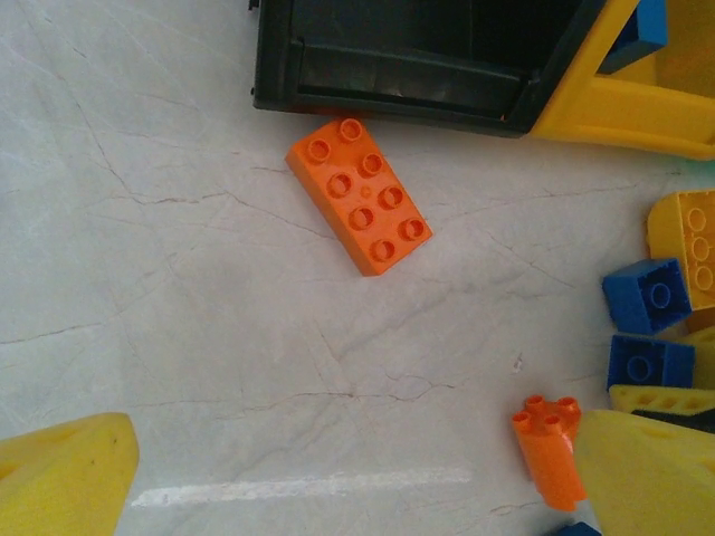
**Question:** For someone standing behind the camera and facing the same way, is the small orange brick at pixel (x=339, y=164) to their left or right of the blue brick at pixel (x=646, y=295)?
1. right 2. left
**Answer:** 2

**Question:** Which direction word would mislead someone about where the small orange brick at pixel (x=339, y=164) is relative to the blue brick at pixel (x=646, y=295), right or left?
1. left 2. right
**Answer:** 2

